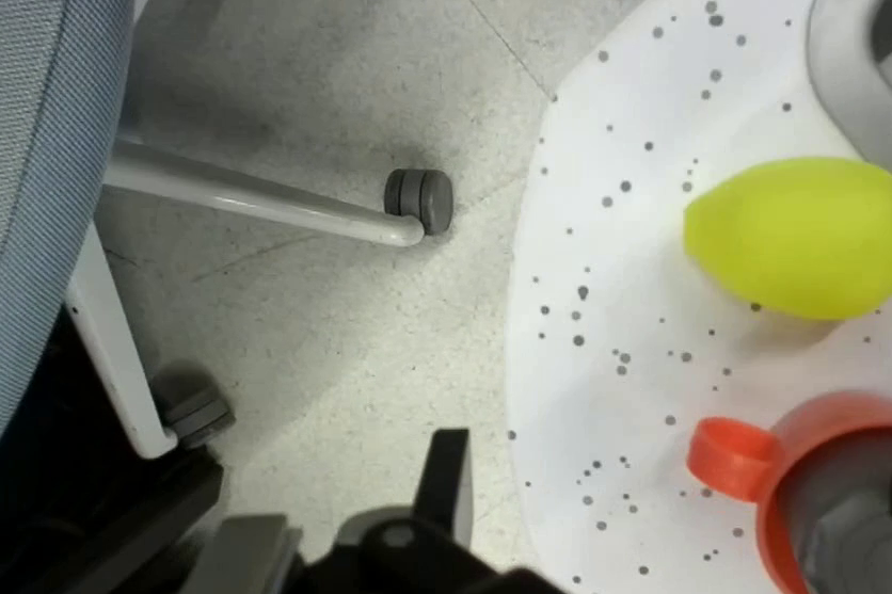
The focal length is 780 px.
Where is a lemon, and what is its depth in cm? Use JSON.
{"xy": [808, 236], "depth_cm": 17.7}
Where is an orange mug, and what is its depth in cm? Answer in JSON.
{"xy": [742, 454], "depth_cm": 19.3}
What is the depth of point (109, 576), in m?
0.709
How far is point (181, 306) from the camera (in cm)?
87.3
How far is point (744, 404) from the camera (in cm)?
22.7
